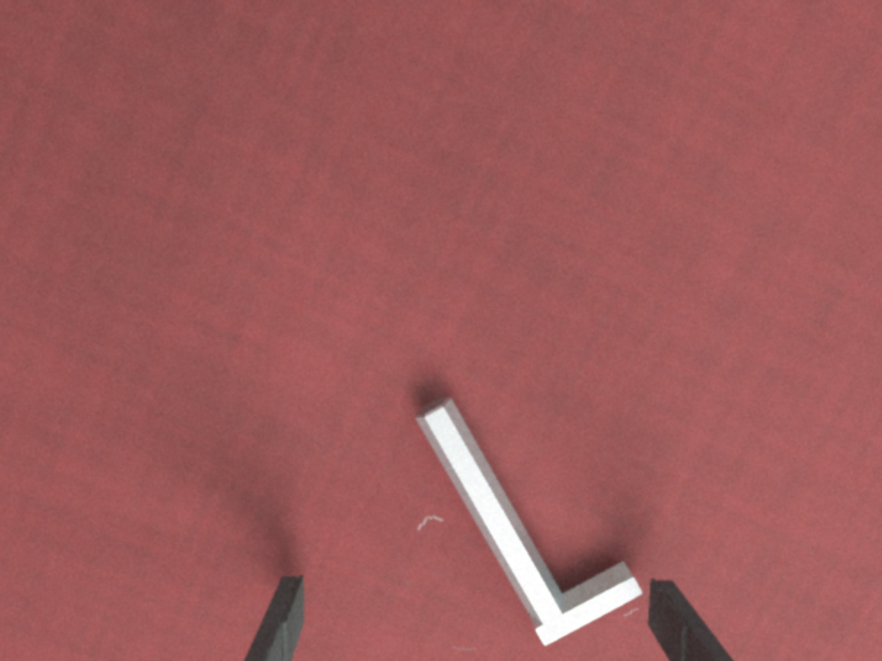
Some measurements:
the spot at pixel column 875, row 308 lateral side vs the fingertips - Right.
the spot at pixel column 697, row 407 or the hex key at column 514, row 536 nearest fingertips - The hex key at column 514, row 536.
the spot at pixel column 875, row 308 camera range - 124 millimetres.
